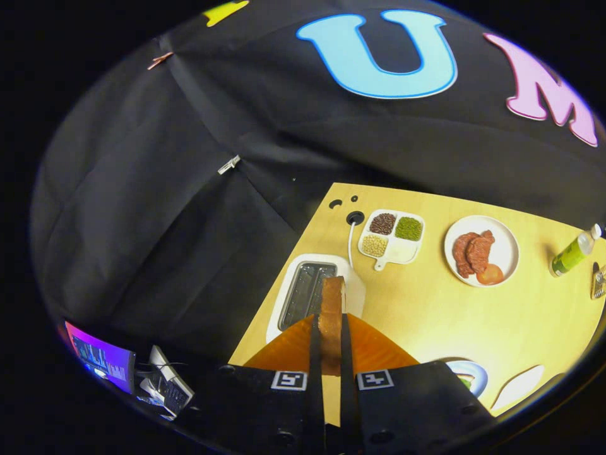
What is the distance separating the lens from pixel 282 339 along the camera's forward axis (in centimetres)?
10.6

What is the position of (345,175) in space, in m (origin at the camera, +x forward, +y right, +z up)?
(0.741, 0.155, 0.222)

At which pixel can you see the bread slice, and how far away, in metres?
(332, 303), 0.134 metres

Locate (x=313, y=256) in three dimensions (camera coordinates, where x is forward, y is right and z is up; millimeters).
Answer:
(385, 19, -62)

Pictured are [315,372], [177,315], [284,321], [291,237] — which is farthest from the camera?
[291,237]

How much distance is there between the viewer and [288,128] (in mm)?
634

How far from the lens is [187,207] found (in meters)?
0.720

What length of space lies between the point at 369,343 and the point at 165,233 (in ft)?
2.647

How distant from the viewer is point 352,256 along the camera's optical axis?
533mm

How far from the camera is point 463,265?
0.356 m

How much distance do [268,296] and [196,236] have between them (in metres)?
0.427

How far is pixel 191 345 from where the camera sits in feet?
2.480

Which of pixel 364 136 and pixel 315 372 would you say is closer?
pixel 315 372

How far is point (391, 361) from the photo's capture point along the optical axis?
0.073m

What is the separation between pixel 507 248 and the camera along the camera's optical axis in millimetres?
315

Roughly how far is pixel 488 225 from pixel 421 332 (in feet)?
1.158

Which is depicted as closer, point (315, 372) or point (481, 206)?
point (315, 372)

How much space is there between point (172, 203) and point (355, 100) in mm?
714
